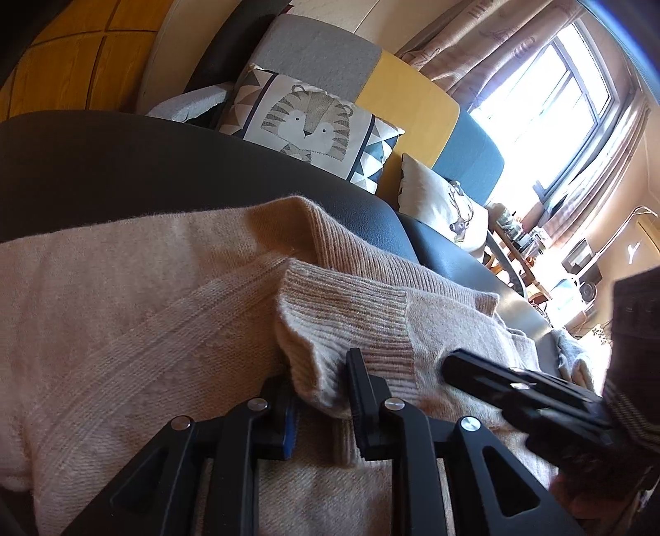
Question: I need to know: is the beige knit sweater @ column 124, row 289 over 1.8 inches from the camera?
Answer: Yep

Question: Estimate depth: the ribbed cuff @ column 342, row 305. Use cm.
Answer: The ribbed cuff @ column 342, row 305 sits about 14.1 centimetres away.

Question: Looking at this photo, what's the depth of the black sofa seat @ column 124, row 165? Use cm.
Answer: I'd say 16.0 centimetres.

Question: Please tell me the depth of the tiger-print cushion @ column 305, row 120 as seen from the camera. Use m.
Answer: 0.577 metres.

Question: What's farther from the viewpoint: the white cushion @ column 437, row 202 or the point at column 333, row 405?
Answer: The white cushion @ column 437, row 202 is more distant.

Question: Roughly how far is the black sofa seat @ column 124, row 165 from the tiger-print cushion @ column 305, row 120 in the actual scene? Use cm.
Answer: Around 55.6 centimetres.

